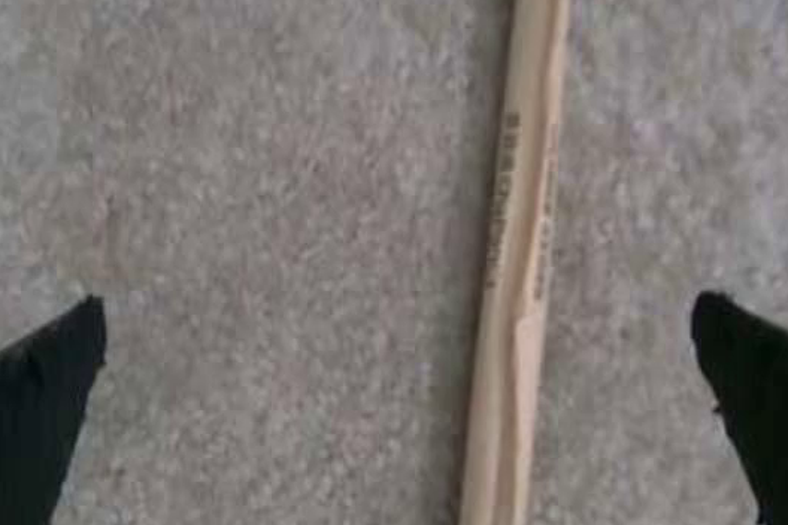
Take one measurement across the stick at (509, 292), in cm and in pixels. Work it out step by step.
True size ≈ 1.5 cm
Endpoints: (483, 290), (546, 296)
Size in the image = sqrt((546 - 483)^2 + (296 - 290)^2) = 63 px
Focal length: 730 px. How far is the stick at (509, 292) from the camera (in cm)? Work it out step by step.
Distance from the camera = focal length * true size / size in the image = 730 * 1.5 / 63 = 17.4 cm
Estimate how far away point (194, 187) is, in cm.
17.4
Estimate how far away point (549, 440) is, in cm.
18.1
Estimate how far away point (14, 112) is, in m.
0.167
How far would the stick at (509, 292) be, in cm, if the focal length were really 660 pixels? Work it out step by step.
Distance from the camera = focal length * true size / size in the image = 660 * 1.5 / 63 = 15.7 cm
